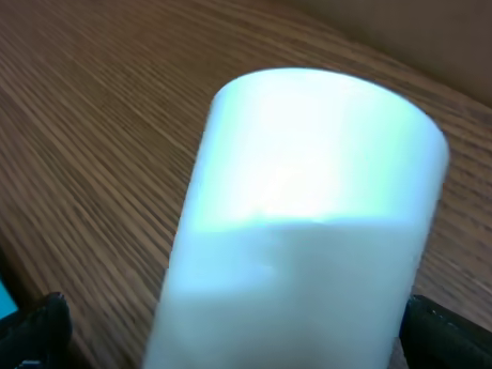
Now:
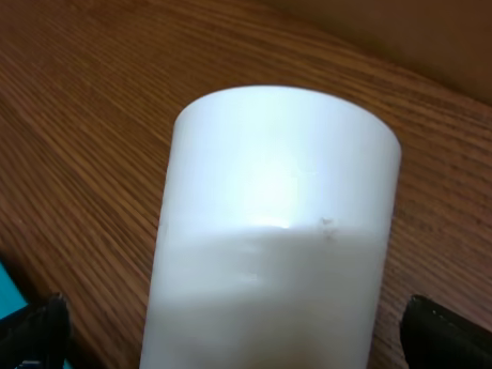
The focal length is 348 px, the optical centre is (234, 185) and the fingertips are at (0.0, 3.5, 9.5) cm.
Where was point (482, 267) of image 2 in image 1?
[444, 251]
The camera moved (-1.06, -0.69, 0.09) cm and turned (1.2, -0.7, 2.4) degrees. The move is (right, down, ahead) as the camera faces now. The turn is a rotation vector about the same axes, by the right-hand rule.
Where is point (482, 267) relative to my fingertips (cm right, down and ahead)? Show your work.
Same point in image 1: (444, 251)
Lens distortion: small
With the camera's turn undone = (444, 251) rotated by (-1.2, 0.7, -2.4) degrees = (453, 250)
Shift in x = 453 - 482 = -29 px
Pixels from centre = 453 - 234 = 219 px
Depth = (focal length · move right - pixels from centre · move ahead) / shift = (348 · (-1.06) - 219 · 0.09) / (-29) = (-368.88 - 19.71) / (-29) = -388.59 / (-29) = 13.4 cm
Right of the camera ≈ 9.7 cm
Down from the camera ≈ 3.2 cm
Offset = (right, down, depth) - fingertips = (9.7, 3.2, 13.4) - (0.0, 3.5, 9.5) = (9.7, -0.3, 3.9) cm
Between the fingers? no
